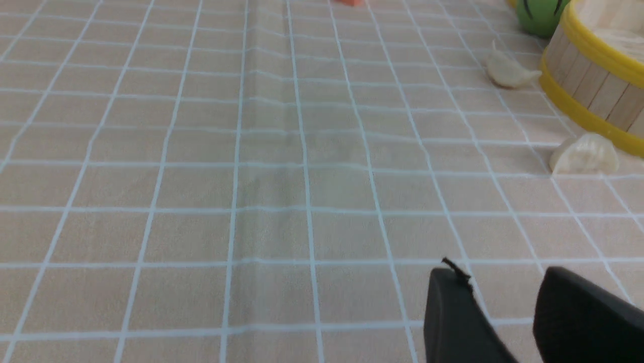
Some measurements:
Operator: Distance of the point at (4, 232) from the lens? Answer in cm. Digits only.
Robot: 24.6
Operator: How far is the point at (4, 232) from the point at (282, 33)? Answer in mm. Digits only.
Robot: 302
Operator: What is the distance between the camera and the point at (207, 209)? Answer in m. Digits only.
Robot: 0.275
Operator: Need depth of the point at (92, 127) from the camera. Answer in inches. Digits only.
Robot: 12.4
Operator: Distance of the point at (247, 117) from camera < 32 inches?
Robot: yep
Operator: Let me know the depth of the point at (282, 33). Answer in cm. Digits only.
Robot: 45.2
